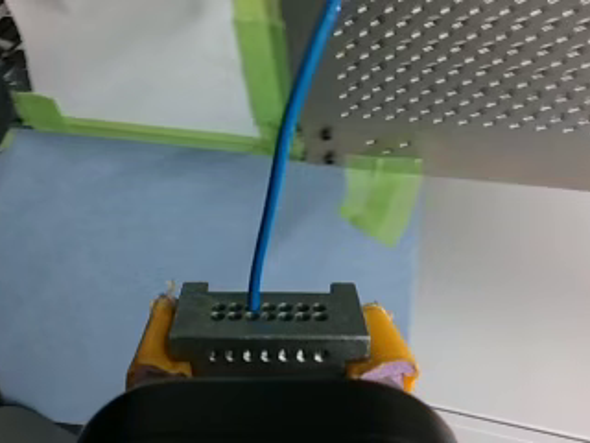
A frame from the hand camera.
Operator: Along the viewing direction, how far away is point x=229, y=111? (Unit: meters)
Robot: 0.549 m
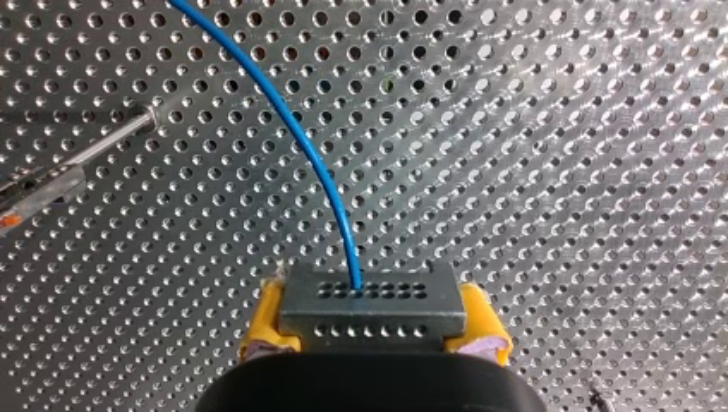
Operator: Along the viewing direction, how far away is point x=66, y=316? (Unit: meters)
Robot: 0.426 m
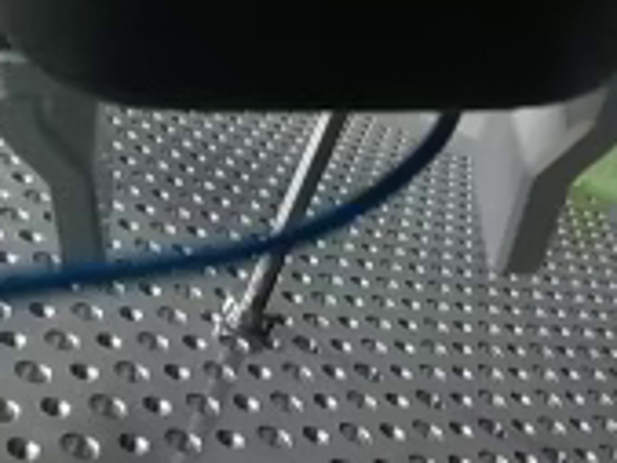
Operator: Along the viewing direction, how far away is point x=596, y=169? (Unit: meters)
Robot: 0.722 m
